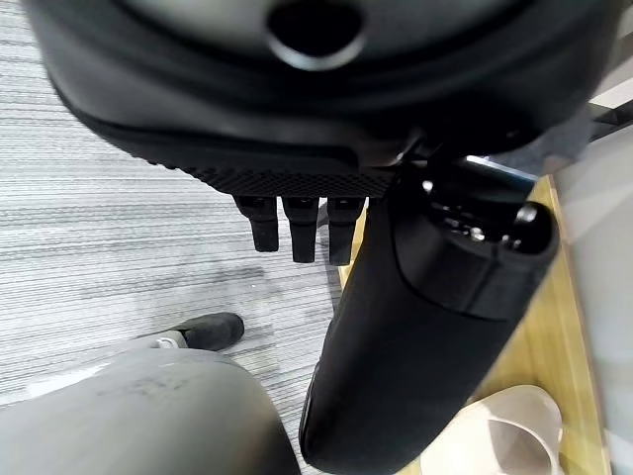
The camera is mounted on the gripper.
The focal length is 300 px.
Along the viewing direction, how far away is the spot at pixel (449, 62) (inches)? The depth is 1.6 in.
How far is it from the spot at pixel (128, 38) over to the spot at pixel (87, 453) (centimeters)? It's about 11.7 cm.
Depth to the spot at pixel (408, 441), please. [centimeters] The depth is 6.7 cm.
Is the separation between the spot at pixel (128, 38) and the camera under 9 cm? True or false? True
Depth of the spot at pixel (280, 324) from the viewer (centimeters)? That's 58.6 cm.
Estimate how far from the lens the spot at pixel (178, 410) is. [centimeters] 11.5 cm from the camera.
